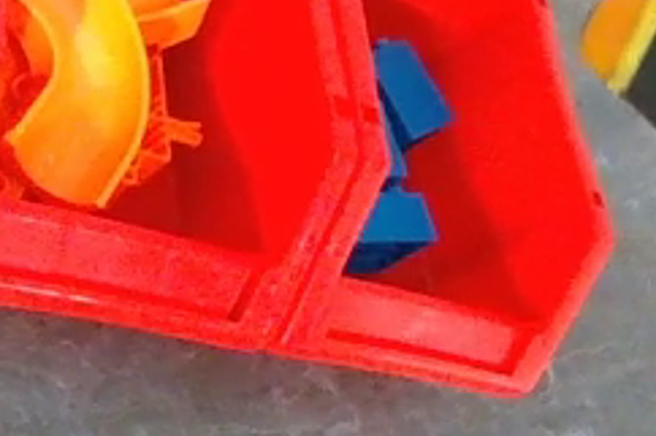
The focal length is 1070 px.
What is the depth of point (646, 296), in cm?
52.9
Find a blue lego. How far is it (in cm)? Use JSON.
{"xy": [418, 109], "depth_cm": 41.6}
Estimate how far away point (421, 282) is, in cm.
42.3
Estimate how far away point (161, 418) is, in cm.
32.7
